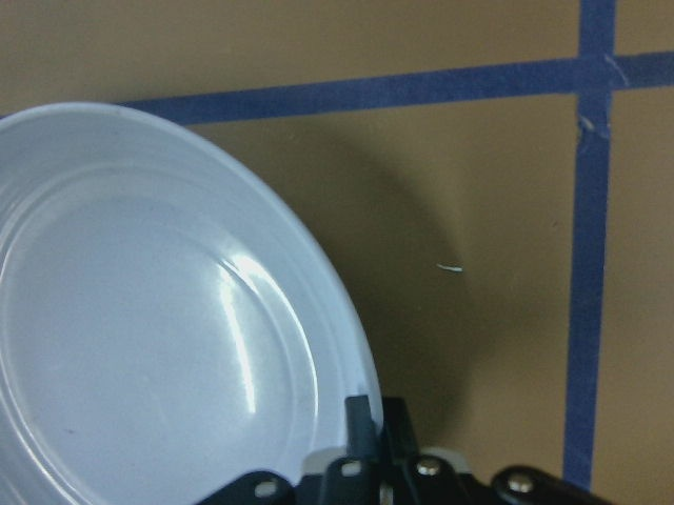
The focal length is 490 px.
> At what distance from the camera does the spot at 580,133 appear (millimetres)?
150
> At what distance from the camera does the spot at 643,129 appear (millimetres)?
146
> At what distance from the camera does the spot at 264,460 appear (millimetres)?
194
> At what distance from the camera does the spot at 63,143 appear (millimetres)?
173
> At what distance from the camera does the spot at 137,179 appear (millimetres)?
177
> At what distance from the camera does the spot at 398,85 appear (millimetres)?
157
